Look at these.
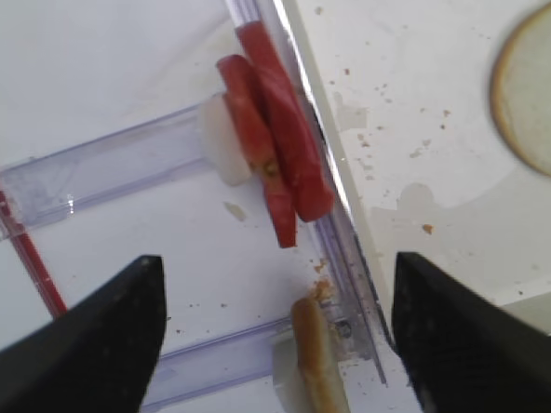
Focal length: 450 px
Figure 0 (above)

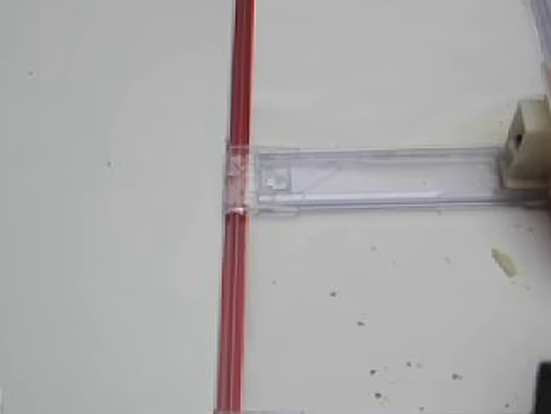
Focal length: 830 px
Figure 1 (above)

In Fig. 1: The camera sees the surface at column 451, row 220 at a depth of 39.1cm.
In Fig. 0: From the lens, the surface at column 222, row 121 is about 19.2cm away.
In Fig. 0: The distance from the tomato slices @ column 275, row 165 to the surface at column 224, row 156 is 2.3cm.
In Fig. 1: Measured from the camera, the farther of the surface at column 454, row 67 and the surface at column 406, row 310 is the surface at column 454, row 67.
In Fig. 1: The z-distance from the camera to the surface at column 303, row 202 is 40.1cm.
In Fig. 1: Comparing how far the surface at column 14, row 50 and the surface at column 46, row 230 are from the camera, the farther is the surface at column 14, row 50.
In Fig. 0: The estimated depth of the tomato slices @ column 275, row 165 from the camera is 19.7cm.
